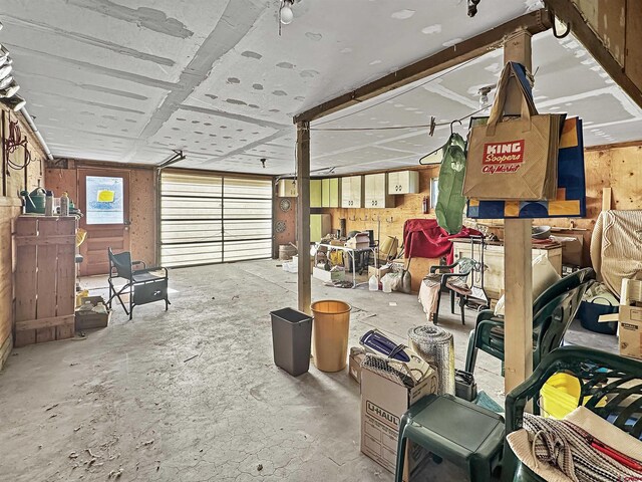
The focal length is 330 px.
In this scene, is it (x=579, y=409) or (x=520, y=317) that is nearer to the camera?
(x=579, y=409)

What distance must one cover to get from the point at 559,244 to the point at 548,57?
318 centimetres

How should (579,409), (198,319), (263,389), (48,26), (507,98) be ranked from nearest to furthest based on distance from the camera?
(579,409) → (507,98) → (48,26) → (263,389) → (198,319)

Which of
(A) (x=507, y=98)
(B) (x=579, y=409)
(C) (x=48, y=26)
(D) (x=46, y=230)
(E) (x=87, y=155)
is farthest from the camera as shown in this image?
(E) (x=87, y=155)

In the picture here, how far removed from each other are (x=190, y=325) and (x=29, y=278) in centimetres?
164

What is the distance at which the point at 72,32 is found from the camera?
71.7 inches

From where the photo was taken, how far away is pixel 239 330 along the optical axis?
379 centimetres

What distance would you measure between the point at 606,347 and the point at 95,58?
5031 millimetres

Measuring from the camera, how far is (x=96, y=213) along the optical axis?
259 inches

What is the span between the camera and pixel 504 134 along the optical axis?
139 centimetres

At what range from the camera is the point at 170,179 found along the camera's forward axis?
738cm

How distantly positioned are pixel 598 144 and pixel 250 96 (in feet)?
15.8

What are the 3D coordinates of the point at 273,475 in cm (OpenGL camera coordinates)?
(-25, -123, -172)

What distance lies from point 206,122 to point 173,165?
3907 millimetres

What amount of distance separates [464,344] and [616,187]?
3299 millimetres

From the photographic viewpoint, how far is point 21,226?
330 centimetres

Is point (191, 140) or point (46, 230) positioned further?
point (191, 140)

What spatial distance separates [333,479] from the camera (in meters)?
1.70

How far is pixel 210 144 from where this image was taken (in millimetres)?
4836

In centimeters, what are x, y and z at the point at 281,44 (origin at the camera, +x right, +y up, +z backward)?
(-24, 116, -195)

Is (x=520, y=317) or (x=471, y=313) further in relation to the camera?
(x=471, y=313)

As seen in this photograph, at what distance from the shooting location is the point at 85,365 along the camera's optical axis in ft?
9.63

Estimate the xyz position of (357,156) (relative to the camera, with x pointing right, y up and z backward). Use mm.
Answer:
(641, 1483, -5762)
